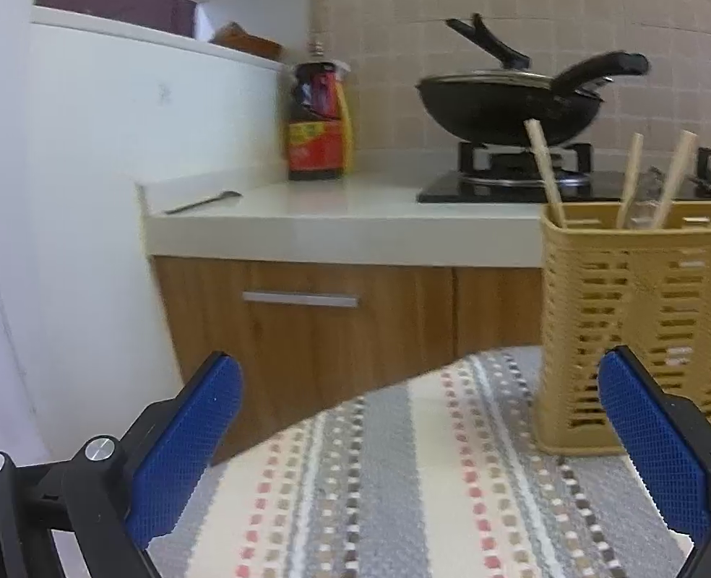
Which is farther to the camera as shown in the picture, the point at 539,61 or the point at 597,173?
the point at 539,61

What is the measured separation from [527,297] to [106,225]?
0.490m

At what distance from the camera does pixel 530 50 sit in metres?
0.820

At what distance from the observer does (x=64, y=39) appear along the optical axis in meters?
0.358

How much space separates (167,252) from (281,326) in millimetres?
178

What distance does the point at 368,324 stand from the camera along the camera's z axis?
49.5cm

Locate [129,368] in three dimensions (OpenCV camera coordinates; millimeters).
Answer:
(-297, 111, 525)

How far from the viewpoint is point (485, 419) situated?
0.291m

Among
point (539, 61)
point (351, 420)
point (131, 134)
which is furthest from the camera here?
point (539, 61)

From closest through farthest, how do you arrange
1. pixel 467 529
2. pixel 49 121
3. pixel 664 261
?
pixel 664 261
pixel 467 529
pixel 49 121

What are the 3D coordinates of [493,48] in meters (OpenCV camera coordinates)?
(0.206, -0.366, 0.585)

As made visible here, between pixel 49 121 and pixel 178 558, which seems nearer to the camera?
pixel 178 558

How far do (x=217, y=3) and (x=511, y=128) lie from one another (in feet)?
2.918

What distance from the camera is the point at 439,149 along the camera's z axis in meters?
0.958

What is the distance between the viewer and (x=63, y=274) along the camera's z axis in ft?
1.381

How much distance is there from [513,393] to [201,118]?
23.34 inches

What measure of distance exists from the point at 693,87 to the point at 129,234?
1142 millimetres

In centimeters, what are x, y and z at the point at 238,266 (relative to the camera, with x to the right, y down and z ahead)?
(-14.1, -2.4, 51.9)

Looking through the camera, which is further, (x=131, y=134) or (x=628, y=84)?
(x=628, y=84)

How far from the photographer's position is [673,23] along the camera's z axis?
0.682 meters

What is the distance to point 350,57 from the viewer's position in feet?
3.112

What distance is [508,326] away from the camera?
44.9 centimetres

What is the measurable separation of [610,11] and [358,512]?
105.2cm
